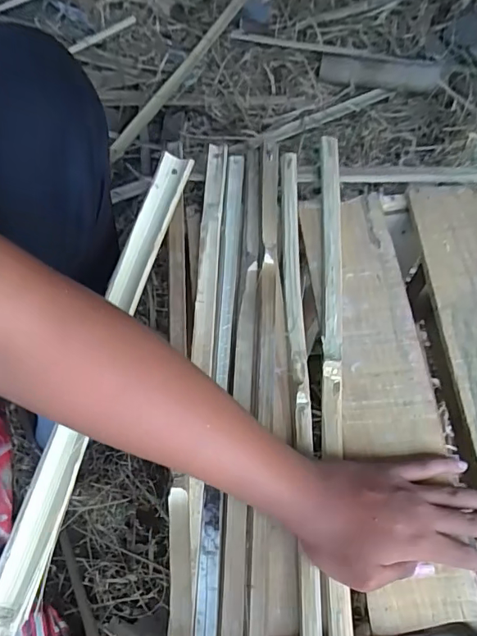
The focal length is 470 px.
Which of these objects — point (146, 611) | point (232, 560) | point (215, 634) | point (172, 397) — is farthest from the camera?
point (146, 611)

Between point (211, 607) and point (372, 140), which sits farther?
point (372, 140)

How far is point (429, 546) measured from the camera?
340 mm

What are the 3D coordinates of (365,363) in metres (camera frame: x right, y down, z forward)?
(0.120, 0.051, 0.462)

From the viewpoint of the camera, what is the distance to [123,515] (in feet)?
2.146

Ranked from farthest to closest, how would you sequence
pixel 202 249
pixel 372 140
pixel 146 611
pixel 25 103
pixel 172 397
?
pixel 372 140
pixel 146 611
pixel 202 249
pixel 25 103
pixel 172 397

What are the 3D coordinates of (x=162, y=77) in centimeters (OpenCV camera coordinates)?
(-15.9, -45.7, 110.7)

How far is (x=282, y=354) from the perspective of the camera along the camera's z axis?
0.465 metres

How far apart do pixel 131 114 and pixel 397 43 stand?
552mm

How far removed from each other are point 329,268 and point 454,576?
0.307 meters

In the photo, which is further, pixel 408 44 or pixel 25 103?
pixel 408 44

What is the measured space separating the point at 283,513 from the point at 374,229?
1.101 ft

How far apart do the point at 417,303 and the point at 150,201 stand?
0.390 meters

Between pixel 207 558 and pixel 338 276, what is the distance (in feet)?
1.001

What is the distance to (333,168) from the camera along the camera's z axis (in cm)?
57.0

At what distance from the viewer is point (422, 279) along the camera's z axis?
2.201 ft

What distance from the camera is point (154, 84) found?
1.097 meters

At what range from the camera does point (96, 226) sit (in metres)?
0.481

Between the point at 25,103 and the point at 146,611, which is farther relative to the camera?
the point at 146,611

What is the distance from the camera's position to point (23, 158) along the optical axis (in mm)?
449

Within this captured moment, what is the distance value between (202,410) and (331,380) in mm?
182

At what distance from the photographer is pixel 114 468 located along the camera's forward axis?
69.3 centimetres

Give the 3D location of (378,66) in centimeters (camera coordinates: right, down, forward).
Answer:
(27.0, -46.1, 109.4)
